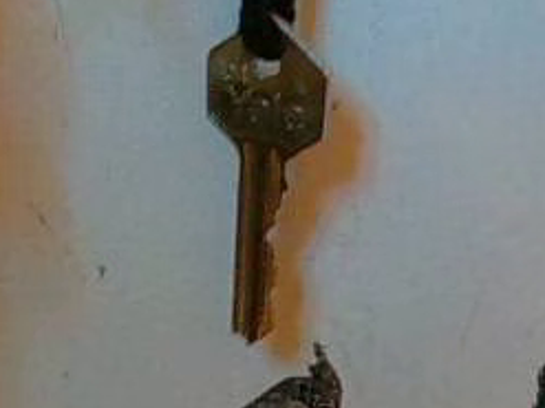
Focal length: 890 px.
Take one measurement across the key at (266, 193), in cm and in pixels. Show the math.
Actual size: about 4.7 cm
Edge pixels: (266, 62), (266, 329)
Size in pixels = 329 - 62 = 267 px
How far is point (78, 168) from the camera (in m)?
0.155
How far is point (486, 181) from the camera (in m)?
0.143
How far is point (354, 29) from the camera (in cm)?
13.8
